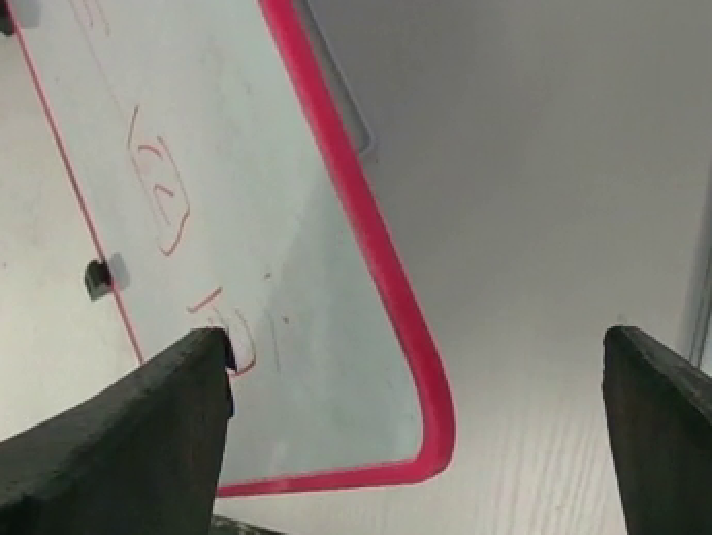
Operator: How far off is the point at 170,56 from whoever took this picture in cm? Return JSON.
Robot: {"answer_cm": 26.5}
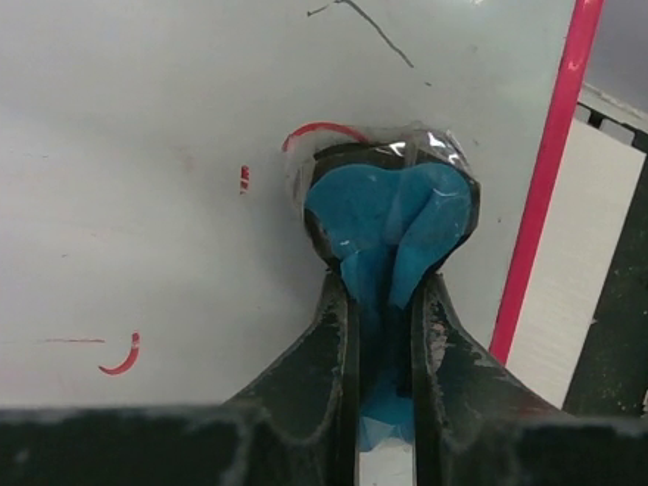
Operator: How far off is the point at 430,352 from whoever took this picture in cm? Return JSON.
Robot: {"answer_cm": 9.5}
